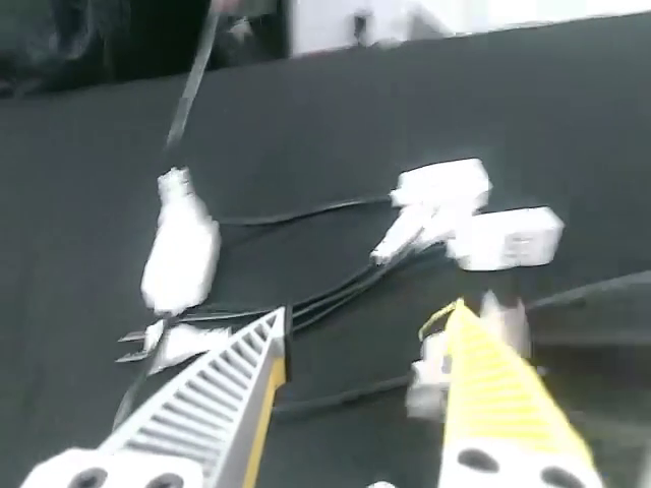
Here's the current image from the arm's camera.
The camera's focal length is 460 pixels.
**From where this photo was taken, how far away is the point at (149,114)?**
It's about 41.9 cm away.

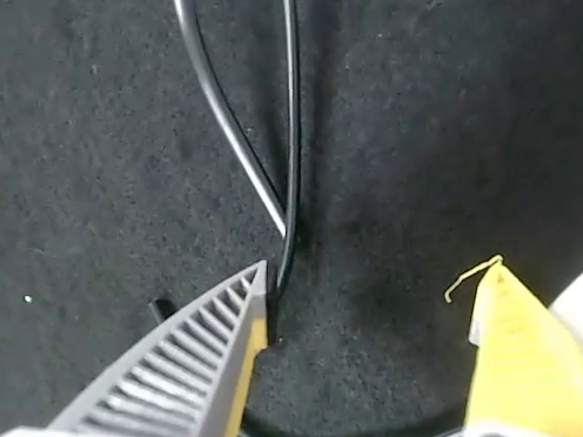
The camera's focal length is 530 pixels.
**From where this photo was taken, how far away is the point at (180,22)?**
It's about 16.3 cm away.

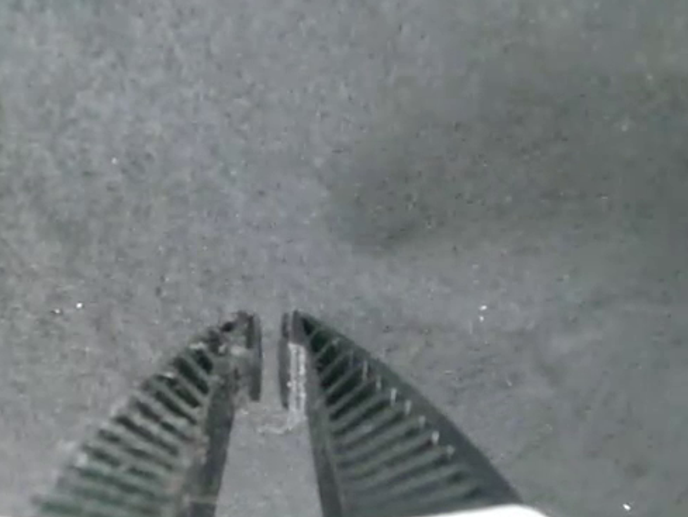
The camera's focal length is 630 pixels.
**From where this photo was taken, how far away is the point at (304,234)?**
It's about 13.9 cm away.

